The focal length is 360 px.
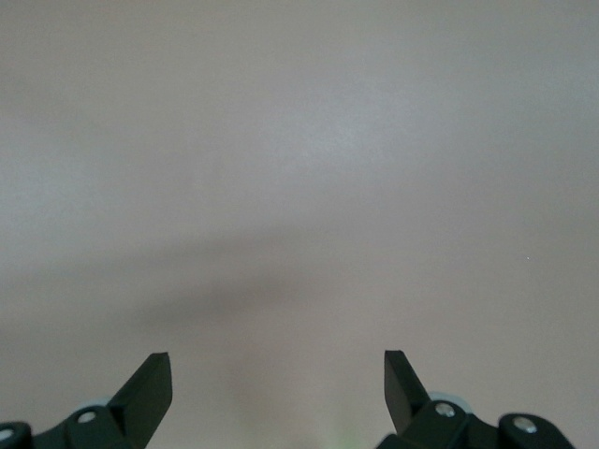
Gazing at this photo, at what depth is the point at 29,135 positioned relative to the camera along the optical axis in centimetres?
62.3

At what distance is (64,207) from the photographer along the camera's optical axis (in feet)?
2.085

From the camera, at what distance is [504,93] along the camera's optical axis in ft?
2.045

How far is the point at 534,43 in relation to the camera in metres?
0.619

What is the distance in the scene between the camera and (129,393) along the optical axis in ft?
0.388

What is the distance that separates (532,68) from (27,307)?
39.07 inches

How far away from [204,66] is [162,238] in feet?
1.007

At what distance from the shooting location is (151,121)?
62.5cm

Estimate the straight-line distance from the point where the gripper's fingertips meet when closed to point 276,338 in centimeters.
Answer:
52.5

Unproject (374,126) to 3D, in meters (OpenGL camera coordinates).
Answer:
(0.126, 0.172, -0.627)

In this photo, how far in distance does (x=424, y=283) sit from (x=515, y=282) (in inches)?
6.58

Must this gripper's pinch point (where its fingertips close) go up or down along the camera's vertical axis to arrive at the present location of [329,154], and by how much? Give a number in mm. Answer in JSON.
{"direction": "up", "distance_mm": 184}

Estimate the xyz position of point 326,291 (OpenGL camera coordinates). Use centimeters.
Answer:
(4.4, -11.9, -66.0)

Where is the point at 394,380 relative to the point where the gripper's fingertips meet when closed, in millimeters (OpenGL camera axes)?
(46, 1, 26)

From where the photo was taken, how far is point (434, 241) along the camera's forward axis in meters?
0.650

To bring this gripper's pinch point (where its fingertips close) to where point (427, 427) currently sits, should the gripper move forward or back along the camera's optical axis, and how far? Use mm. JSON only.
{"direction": "back", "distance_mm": 66}

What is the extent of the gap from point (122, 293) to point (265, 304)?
260 millimetres

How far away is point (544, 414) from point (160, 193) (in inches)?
32.51

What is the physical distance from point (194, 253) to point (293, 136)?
27.4 cm

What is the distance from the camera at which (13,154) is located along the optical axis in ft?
2.048

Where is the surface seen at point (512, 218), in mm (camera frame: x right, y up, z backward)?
(377, 14, -644)

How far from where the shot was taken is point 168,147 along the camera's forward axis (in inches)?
24.81
